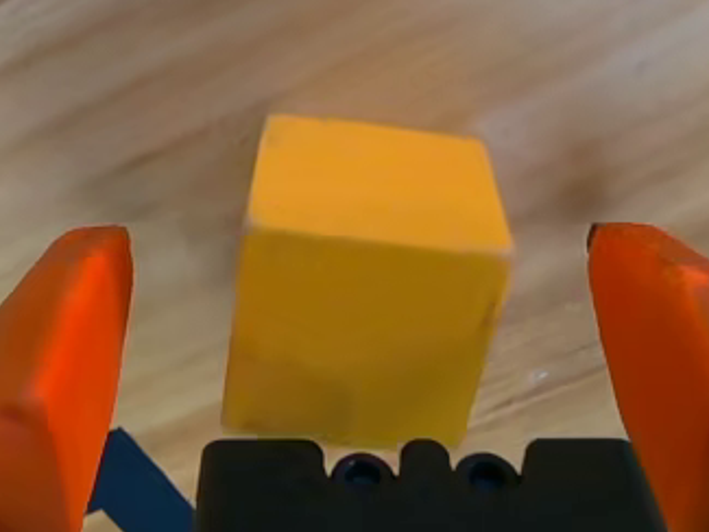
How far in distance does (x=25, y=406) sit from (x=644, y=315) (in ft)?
0.285

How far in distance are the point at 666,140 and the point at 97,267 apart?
0.330 ft

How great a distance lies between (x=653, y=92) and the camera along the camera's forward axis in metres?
0.148

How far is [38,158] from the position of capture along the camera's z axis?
0.153m

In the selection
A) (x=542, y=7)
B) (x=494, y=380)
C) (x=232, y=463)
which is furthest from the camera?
(x=494, y=380)

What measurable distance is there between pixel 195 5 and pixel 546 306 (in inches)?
3.53

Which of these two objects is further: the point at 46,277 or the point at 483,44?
the point at 483,44

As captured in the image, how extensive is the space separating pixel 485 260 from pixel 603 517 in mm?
46

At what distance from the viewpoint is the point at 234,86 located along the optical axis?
14.6 cm

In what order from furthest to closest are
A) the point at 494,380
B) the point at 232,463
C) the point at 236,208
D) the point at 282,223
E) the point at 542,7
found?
the point at 494,380 > the point at 236,208 > the point at 542,7 > the point at 282,223 > the point at 232,463

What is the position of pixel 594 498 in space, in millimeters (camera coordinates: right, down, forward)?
(22, 21, 79)

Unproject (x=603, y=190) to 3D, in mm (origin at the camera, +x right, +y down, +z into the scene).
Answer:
(46, -14, 159)

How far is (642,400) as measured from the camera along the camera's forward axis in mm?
129

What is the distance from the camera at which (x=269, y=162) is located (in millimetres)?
131

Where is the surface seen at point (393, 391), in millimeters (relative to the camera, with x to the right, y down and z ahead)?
(6, 18, 127)

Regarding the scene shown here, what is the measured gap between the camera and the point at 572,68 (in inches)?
5.72

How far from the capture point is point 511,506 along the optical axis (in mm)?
78

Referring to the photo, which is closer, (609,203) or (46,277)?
(46,277)

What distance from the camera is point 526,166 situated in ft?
0.511

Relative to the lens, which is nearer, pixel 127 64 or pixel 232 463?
pixel 232 463

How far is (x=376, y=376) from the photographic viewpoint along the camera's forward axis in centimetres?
12.5

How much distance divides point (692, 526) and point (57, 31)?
4.78 inches
